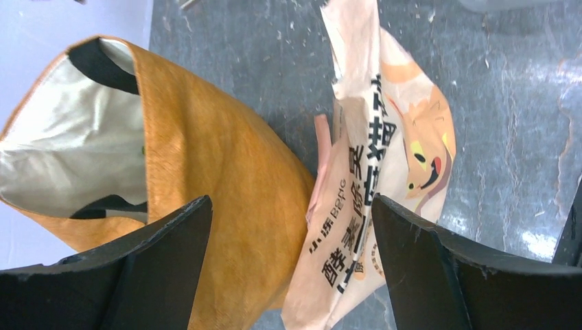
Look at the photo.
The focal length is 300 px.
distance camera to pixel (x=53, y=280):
5.1 centimetres
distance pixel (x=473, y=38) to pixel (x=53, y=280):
37.7 centimetres
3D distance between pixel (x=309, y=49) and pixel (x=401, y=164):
26.3 centimetres
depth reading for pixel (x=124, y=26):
57.9 centimetres
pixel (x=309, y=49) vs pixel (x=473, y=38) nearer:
pixel (x=473, y=38)
